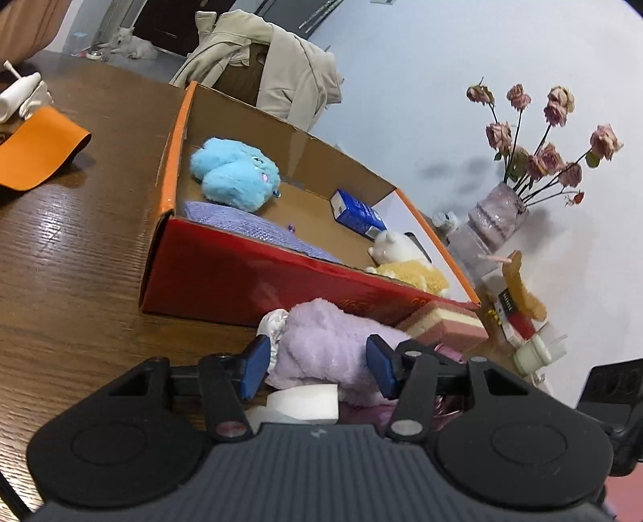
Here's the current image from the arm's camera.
How far is the blue carton at [356, 212] from where the picture was taken? Give it in centimetres.
38.2

Tell me the distance between the camera and the yellow-white plush at [406, 264]. Give it in centimetres.
29.5

What's farther from the viewpoint: the red box at [249, 276] or the blue plush at [235, 174]?
blue plush

Which one's further back, the surface at [411, 316] or the white tape roll at [304, 401]?
surface at [411, 316]

The surface at [285, 290] and the lilac fluffy towel roll at [321, 345]: which of them is farther from the lens?
surface at [285, 290]

